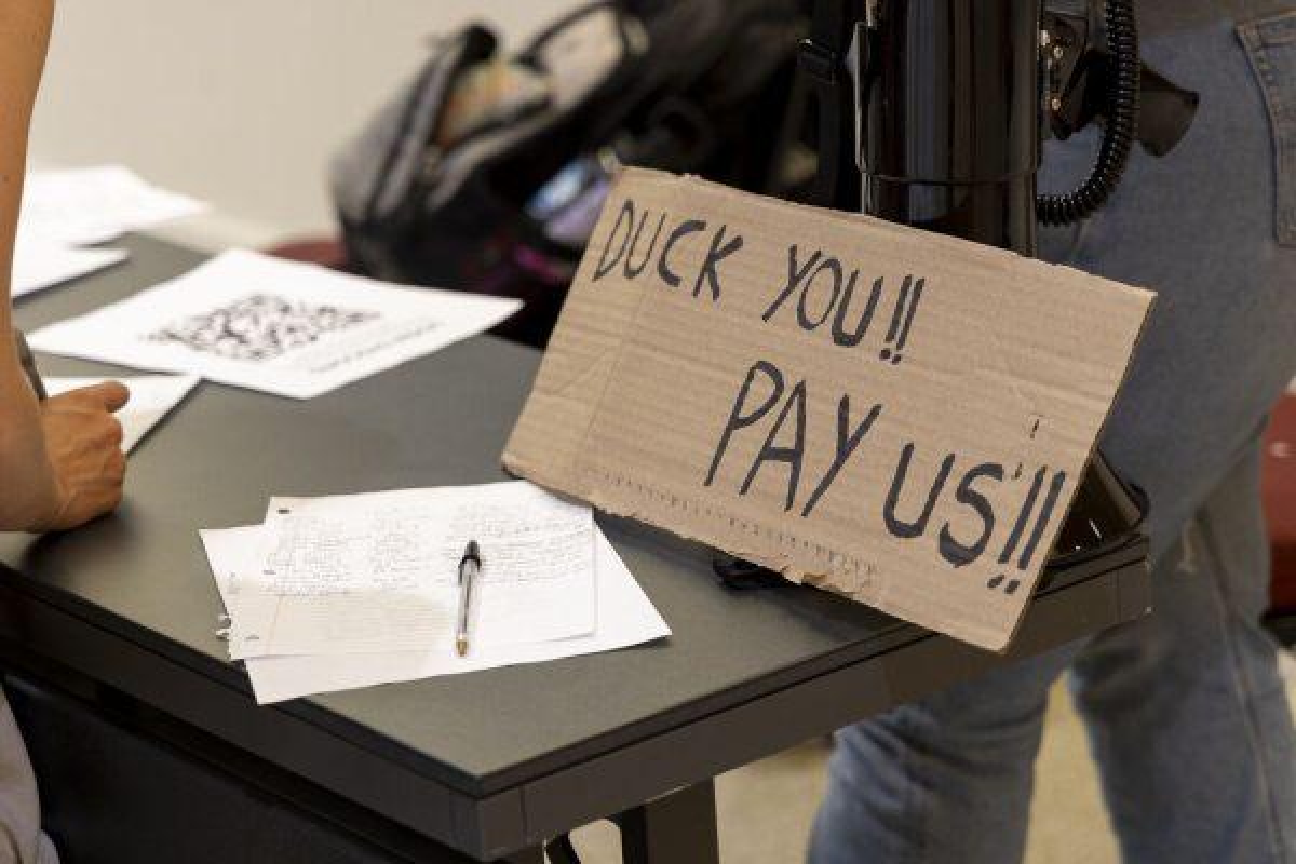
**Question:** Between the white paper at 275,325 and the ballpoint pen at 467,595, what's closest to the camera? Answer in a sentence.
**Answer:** That's the ballpoint pen.

